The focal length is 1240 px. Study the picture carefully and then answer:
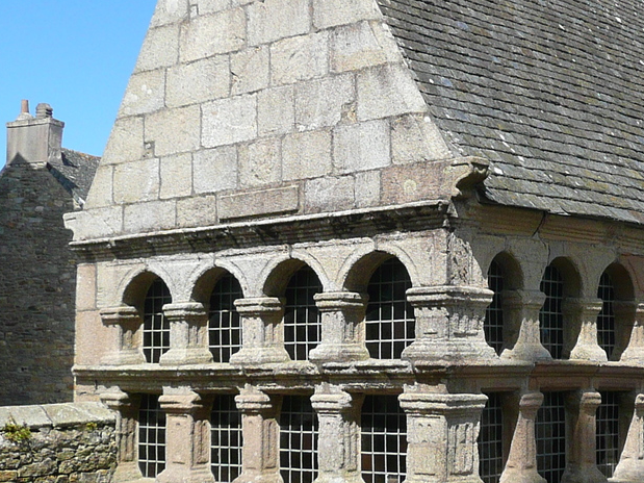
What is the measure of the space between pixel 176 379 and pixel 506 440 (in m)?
3.01

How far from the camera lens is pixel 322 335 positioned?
390 inches

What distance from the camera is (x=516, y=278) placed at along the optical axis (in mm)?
9638

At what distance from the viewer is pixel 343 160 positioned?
386 inches

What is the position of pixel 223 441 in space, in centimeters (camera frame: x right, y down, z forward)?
(-84, 174, 1109)

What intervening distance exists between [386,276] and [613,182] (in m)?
2.23

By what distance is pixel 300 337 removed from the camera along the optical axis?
34.6 feet

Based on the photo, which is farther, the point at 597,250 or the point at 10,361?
the point at 10,361

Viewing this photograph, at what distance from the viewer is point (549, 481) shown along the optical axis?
34.0 ft

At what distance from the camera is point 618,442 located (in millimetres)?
10953

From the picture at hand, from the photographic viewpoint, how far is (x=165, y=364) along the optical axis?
36.4ft

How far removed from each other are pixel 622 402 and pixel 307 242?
129 inches

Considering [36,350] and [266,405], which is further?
[36,350]

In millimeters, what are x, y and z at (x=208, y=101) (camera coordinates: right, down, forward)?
(-978, -1235, 11151)

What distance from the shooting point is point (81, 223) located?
39.4ft

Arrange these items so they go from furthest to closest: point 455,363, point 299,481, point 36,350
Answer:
point 36,350 > point 299,481 > point 455,363

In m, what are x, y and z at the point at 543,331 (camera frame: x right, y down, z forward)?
(1.90, 0.78, 10.49)

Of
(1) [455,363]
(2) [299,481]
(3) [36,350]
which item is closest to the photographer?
(1) [455,363]

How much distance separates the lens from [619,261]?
10.5 meters

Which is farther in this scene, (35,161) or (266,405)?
(35,161)

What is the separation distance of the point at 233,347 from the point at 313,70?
2.57 m

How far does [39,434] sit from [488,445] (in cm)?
378

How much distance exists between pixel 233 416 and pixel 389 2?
3815 millimetres
